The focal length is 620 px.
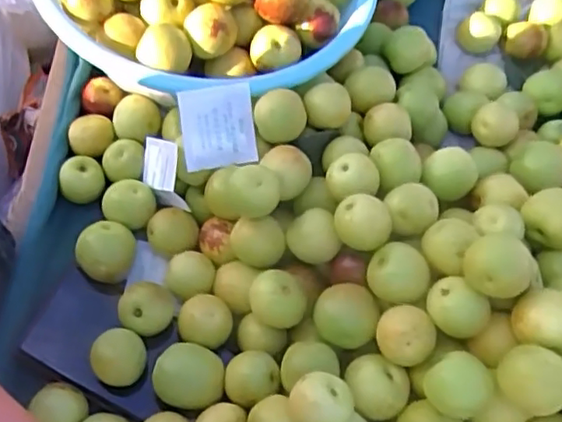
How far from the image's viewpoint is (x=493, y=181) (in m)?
0.45

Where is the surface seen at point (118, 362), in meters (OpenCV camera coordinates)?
(-0.101, 0.093, 0.378)

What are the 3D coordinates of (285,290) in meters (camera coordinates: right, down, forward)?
(0.002, 0.050, 0.394)

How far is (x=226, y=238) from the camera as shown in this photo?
433mm

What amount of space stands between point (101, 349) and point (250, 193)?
0.438ft

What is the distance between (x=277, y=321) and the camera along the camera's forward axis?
40.4 cm

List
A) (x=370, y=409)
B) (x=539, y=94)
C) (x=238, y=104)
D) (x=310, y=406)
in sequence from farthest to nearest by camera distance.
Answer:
(x=539, y=94) > (x=238, y=104) > (x=370, y=409) > (x=310, y=406)

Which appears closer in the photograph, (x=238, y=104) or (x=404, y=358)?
(x=404, y=358)

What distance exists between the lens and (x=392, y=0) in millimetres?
574

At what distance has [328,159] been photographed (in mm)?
446

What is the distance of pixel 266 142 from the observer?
43.9cm

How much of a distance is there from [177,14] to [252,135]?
0.341 ft

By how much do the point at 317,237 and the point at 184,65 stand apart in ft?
0.50

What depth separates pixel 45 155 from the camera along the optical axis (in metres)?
0.45

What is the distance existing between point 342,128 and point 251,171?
96mm

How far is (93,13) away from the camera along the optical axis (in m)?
0.43

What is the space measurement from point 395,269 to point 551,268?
11.1 centimetres

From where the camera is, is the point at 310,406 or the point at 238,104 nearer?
the point at 310,406

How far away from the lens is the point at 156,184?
1.459ft

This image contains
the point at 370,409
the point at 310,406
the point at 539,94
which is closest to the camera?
the point at 310,406

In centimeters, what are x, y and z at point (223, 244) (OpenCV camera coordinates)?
(-4.1, 2.4, 43.4)

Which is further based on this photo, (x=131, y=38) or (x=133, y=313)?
(x=131, y=38)

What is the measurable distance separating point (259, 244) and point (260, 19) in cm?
16.8
